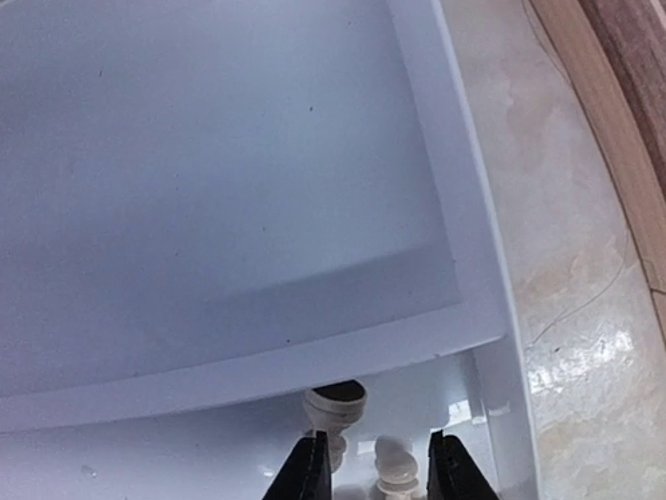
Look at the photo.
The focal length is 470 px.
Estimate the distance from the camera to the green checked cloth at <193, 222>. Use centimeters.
I don't see the green checked cloth anywhere in the frame.
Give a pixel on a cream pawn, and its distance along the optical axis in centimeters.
<398, 479>, 12.0 centimeters
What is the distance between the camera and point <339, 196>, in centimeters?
Estimated at 12.2 centimeters.
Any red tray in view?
no
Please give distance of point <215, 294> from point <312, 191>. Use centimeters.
Estimated: 3.8 centimeters.
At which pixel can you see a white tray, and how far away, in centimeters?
<211, 168>, 12.2 centimeters
